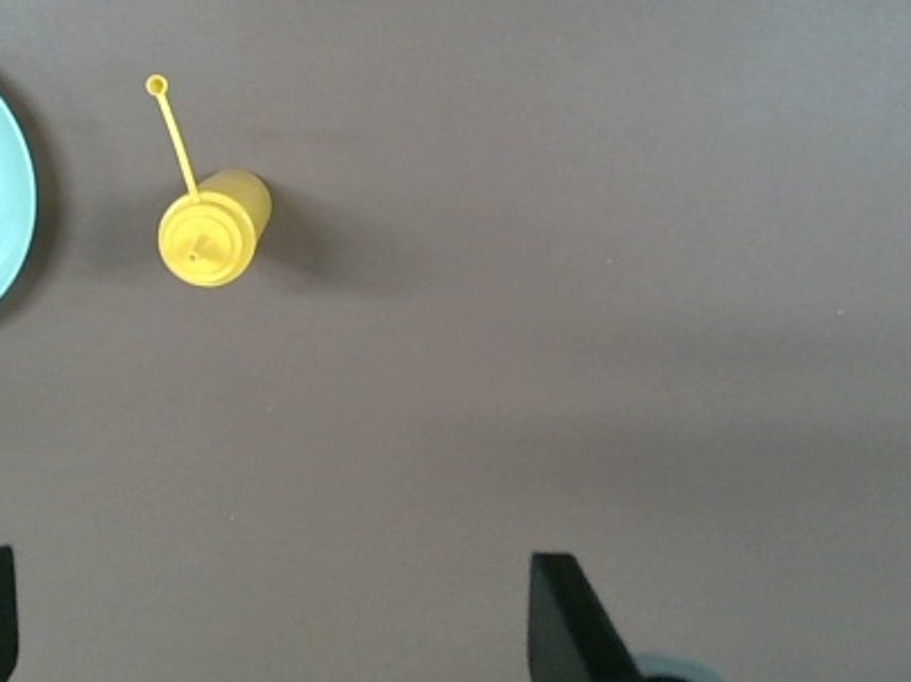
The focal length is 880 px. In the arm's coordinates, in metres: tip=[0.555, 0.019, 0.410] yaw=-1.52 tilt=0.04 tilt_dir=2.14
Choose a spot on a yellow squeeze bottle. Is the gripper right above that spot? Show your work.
Yellow squeeze bottle: pixel (209, 232)
Where the gripper would land: (337, 258)
Gap right in the picture ≈ -0.057 m
Gap up in the picture ≈ 0.034 m
Picture right, in the arm's axes = (cos(yaw), sin(yaw)) = (cos(-1.52), sin(-1.52)) = (0.051, -0.999)
Picture up, in the arm's axes = (-sin(yaw), cos(yaw)) = (0.999, 0.051)
Move = gap right × picture right + gap up × picture up = -0.057 × (0.051, -0.999) + 0.034 × (0.999, 0.051) = (0.031, 0.059) m
Target = tip + move = (0.555, 0.019) + (0.031, 0.059) = (0.586, 0.078) m
Distance to move = √(0.031² + 0.059²) = 0.067 m
Lined up (within 0.02 m)? 0.067 ≥ 0.02, so no
